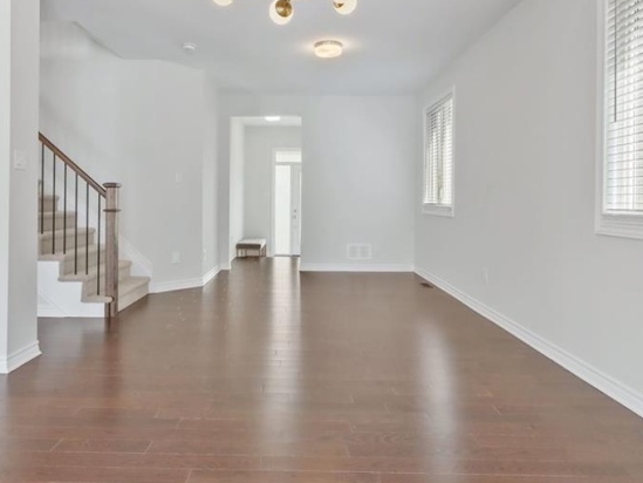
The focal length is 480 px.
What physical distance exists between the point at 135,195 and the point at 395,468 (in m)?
4.52

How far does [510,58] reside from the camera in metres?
3.97

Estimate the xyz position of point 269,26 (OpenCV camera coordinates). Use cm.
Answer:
(-47, -195, 416)

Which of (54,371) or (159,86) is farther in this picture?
(159,86)

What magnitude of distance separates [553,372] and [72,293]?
12.7 feet

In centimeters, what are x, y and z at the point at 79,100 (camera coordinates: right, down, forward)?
(-288, -167, 535)

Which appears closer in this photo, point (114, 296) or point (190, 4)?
point (190, 4)

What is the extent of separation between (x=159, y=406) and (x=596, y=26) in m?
3.24

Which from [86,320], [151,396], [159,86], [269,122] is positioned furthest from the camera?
[269,122]

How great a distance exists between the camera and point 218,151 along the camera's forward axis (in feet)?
23.2

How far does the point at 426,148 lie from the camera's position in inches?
268

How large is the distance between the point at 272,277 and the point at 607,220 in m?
4.69

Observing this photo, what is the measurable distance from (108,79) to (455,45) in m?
3.90

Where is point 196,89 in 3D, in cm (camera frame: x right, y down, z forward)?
(-157, -189, 571)

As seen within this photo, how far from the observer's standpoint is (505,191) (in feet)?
13.6

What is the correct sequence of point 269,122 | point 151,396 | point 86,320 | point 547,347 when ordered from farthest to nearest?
point 269,122, point 86,320, point 547,347, point 151,396

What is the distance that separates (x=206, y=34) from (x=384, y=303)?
3.25 m

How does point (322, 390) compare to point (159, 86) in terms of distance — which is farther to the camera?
point (159, 86)

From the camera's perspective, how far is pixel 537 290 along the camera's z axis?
362cm

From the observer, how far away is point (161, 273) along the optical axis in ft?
18.4

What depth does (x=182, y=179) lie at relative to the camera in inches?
225

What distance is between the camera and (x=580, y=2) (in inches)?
116

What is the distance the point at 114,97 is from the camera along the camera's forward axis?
5.35m
